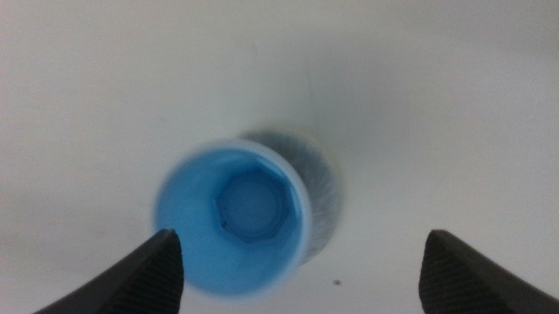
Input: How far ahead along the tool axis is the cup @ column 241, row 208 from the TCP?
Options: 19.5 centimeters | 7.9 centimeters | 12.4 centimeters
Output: 12.4 centimeters
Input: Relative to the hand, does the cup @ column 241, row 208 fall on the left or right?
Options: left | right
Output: left
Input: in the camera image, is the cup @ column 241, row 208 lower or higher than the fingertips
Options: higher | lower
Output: higher
